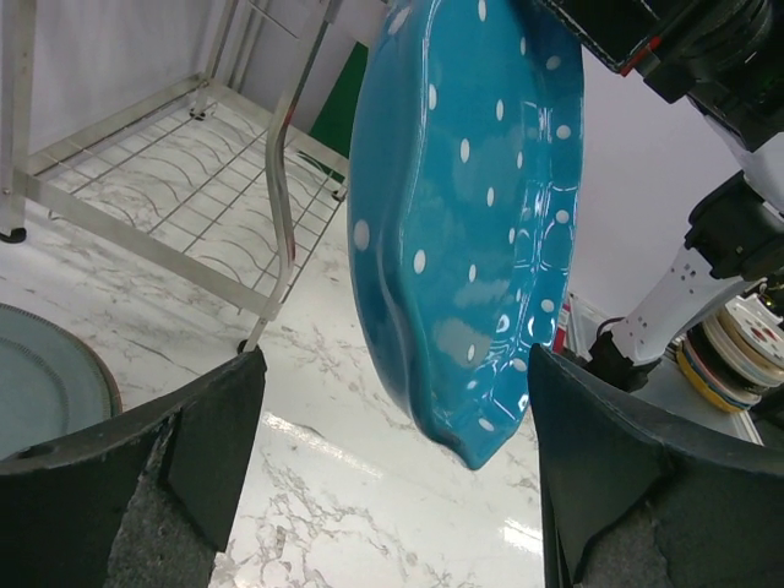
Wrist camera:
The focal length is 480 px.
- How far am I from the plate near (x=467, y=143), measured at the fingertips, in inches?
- around 3.8in
